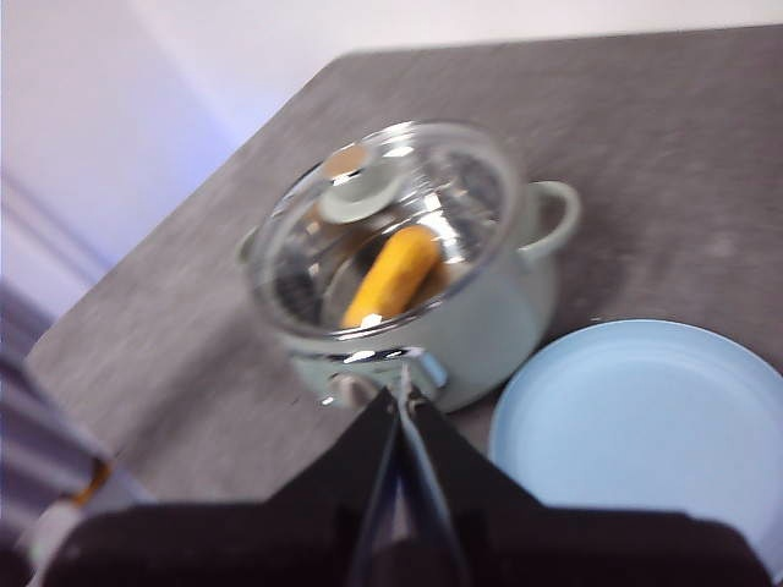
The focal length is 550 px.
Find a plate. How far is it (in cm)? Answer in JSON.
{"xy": [636, 422], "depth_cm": 39.1}
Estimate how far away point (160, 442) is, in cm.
56.6
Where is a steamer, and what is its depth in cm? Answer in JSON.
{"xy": [410, 281], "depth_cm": 47.9}
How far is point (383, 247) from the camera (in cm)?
54.4
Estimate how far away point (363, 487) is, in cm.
8.4
